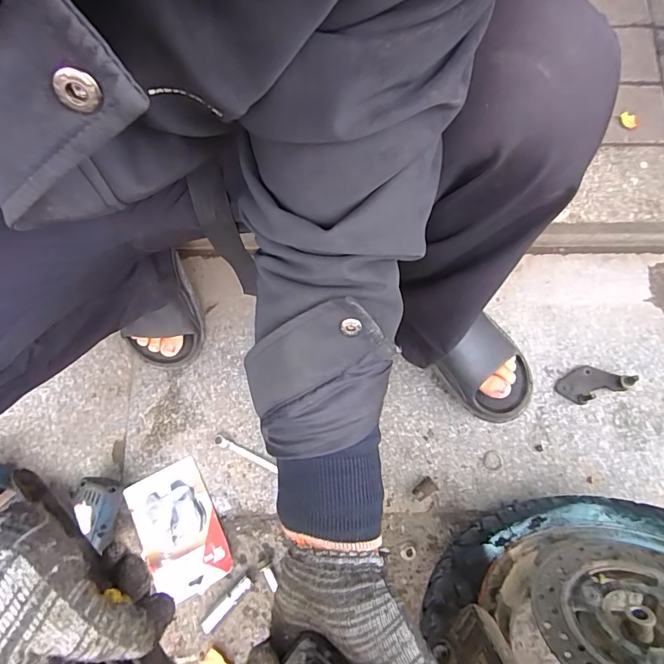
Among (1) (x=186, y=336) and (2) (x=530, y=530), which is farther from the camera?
(1) (x=186, y=336)

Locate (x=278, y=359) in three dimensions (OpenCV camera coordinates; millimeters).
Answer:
(-37, 19, 289)

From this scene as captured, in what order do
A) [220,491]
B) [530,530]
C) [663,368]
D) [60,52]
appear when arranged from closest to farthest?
1. [60,52]
2. [530,530]
3. [220,491]
4. [663,368]

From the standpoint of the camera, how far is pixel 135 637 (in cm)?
22.5

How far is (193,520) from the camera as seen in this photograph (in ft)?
1.95

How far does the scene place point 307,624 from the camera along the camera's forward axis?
0.944 ft

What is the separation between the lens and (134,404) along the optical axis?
0.64m

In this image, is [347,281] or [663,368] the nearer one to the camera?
[347,281]

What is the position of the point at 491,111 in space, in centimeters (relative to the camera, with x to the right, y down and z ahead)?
(7.9, -11.1, 22.1)

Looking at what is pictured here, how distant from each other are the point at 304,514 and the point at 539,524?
0.40m

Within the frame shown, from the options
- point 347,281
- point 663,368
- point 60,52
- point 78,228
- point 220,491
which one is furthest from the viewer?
point 663,368

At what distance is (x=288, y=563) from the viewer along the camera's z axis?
11.74 inches

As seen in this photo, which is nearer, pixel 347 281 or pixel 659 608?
pixel 347 281

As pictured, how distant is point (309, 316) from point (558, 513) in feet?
1.56

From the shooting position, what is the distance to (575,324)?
0.70m

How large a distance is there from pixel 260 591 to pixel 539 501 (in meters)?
0.39

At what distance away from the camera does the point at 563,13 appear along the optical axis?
213mm

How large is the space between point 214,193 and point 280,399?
18.8cm

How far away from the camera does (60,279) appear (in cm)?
37.5

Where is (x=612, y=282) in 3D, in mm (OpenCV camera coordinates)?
(455, -79, 724)

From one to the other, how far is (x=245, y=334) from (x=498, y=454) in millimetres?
420

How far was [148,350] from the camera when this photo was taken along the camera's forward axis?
24.95 inches

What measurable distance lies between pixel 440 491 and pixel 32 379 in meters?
0.53
